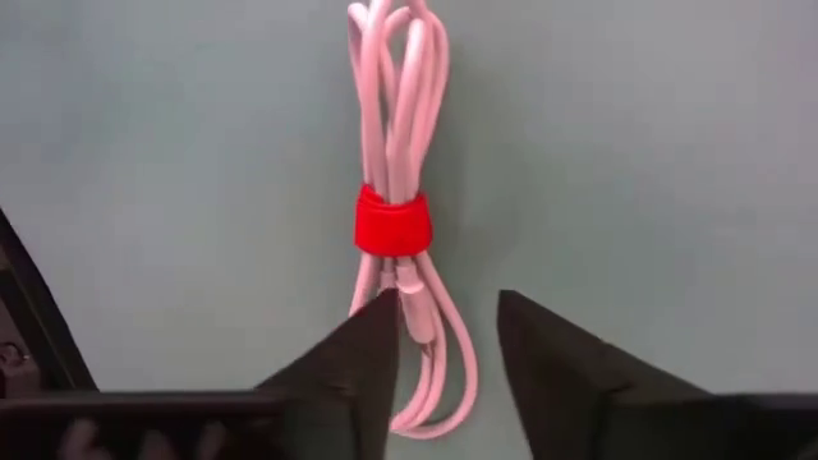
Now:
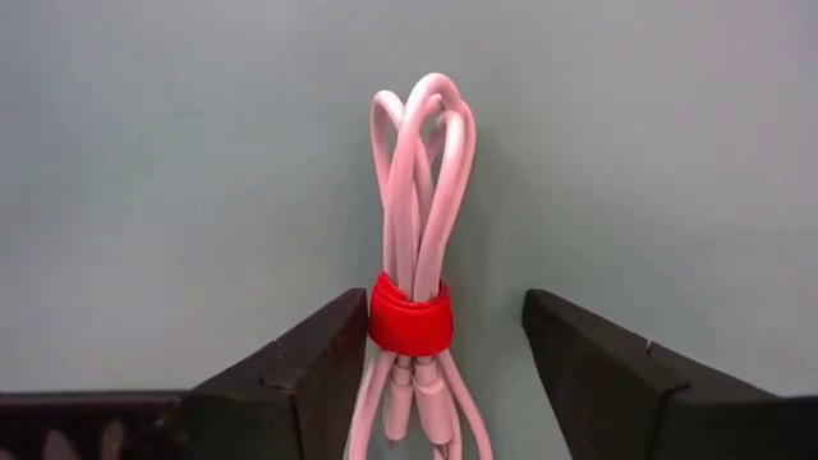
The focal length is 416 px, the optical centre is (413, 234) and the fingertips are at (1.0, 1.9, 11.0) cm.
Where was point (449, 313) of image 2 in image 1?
[427, 218]
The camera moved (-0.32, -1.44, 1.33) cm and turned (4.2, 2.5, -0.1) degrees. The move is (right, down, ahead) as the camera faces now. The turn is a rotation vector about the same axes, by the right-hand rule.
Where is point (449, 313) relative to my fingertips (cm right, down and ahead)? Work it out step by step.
In image 1: (427, 218)
Lens distortion: small
With the camera's turn undone = (427, 218) rotated by (-4.2, -2.5, 0.1) degrees = (409, 249)
Parallax in y = 249 - 313 = -64 px
Pixels from centre = 249 - 234 = 15 px
Depth = (focal length × move down - pixels from centre × move ahead) / parallax = (416 × (-1.44) - 15 × 1.33) / (-64) = (-599.04 - 19.95) / (-64) = -618.99 / (-64) = 9.7 cm
Right of the camera = (x - centre x) × depth / focal length = (449 - 413) × 9.7 / 416 = 0.8 cm
Down from the camera = (y - centre y) × depth / focal length = (313 - 234) × 9.7 / 416 = 1.8 cm
From the fingertips = (right, down, depth) - fingertips = (0.8, 1.8, 9.7) - (1.0, 1.9, 11.0) = (-0.2, -0.1, -1.3) cm
Between the fingers? yes
